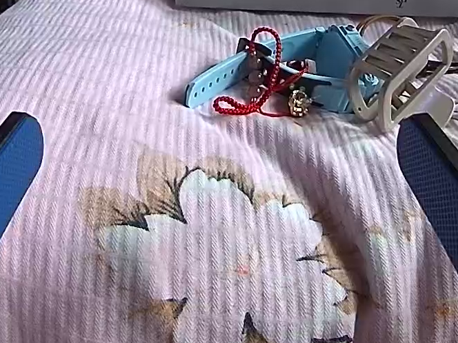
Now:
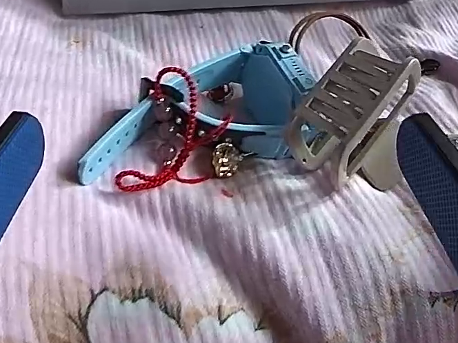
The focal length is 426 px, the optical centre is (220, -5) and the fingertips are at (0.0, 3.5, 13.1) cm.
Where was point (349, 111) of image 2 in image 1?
[394, 62]
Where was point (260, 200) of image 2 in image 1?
[323, 130]
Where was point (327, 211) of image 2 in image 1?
[375, 143]
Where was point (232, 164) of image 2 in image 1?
[304, 106]
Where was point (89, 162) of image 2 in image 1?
[197, 85]
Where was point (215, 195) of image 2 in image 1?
[289, 123]
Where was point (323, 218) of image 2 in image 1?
[370, 146]
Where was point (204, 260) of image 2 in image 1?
[275, 166]
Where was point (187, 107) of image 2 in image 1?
[273, 59]
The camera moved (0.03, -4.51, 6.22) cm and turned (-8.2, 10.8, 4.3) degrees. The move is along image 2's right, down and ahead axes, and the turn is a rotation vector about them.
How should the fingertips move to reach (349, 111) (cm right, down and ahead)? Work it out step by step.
In image 1: (394, 62)
Lens distortion: large, but it mostly cancels out here
With the camera's turn undone = (394, 62) rotated by (8.2, -10.8, -4.3) degrees = (307, -11)
Parallax in y = -11 - 111 = -122 px
Pixels from centre = -11 - (-5) = -6 px
Depth = (focal length × move down - pixels from centre × move ahead) / parallax = (426 × (-4.51) - (-6) × 6.22) / (-122) = (-1921.26 - (-37.32)) / (-122) = -1883.94 / (-122) = 15.4 cm
Right of the camera ≈ 5.0 cm
Down from the camera ≈ 4.4 cm
Offset = (right, down, depth) - fingertips = (5.0, 4.4, 15.4) - (0.0, 3.5, 13.1) = (5.0, 0.9, 2.3) cm
Would the fingertips close on that exact spot? no
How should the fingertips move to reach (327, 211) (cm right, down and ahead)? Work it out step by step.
In image 1: (375, 143)
Lens distortion: too large to triangulate
Estimated depth ≈ 14.7 cm
Right of the camera ≈ 4.2 cm
Down from the camera ≈ 8.4 cm
Offset = (right, down, depth) - fingertips = (4.2, 8.4, 14.7) - (0.0, 3.5, 13.1) = (4.2, 4.9, 1.6) cm
Would the fingertips close on that exact spot? no
